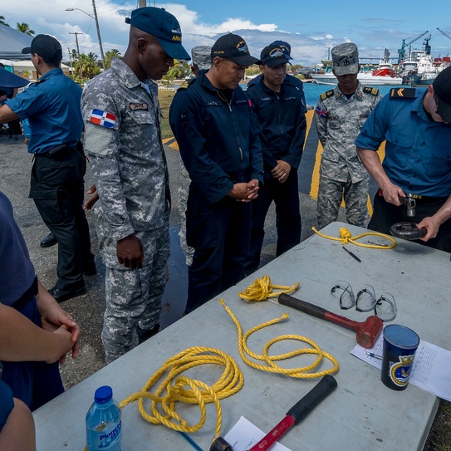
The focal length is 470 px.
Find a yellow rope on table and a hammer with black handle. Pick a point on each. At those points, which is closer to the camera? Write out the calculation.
Yellow rope on table: pixel (184, 391), depth ~ 104.9 cm
Hammer with black handle: pixel (359, 327), depth ~ 125.5 cm
Comparison: 104.9 < 125.5
Closer: yellow rope on table
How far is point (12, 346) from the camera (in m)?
1.035
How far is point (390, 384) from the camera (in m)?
1.110
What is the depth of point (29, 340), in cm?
106.5
